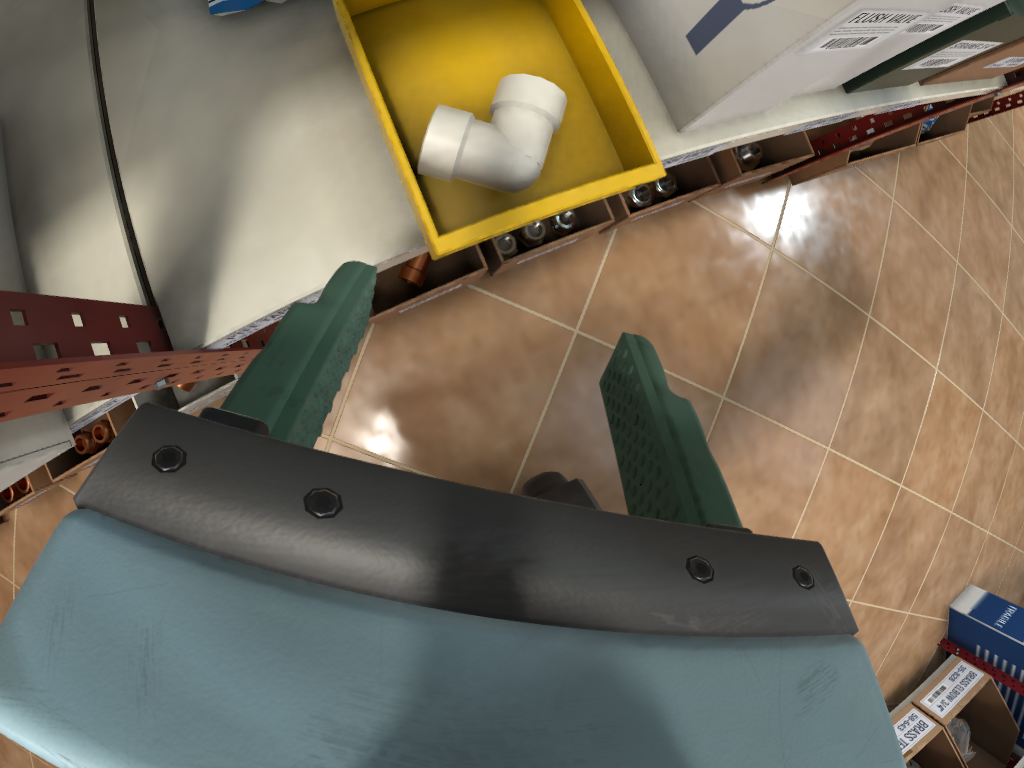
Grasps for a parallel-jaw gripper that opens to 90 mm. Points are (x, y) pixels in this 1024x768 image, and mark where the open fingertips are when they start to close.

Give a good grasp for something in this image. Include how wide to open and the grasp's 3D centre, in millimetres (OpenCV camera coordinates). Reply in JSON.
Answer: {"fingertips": [[414, 121], [560, 166]], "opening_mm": 80, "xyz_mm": [-12, -124, 249]}

